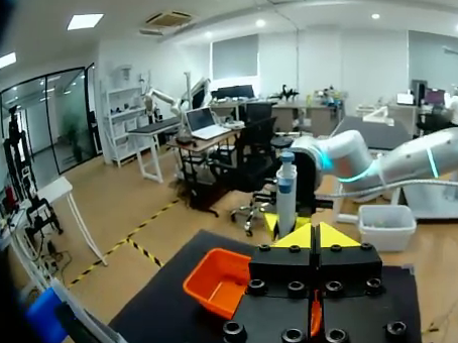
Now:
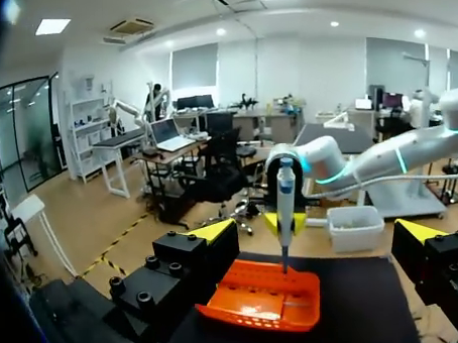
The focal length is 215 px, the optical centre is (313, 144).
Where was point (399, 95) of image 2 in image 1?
[442, 91]
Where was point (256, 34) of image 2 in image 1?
[297, 26]
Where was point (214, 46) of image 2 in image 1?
[254, 38]
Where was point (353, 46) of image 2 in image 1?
[395, 39]
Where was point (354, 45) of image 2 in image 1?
[396, 38]
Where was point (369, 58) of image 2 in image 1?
[411, 51]
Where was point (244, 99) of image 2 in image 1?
[285, 90]
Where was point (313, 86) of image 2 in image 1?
[354, 79]
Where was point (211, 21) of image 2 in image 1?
[249, 13]
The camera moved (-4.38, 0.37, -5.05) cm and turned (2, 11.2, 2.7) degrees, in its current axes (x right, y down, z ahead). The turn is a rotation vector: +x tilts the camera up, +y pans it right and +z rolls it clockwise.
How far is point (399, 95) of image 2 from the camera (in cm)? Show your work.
Match in image 1: (442, 91)
Lens distortion: too large to triangulate
Depth by eye ≈ 474.9 cm
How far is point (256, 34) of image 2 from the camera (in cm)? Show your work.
Match in image 1: (297, 26)
Lens distortion: too large to triangulate
Depth by eye ≈ 441.2 cm
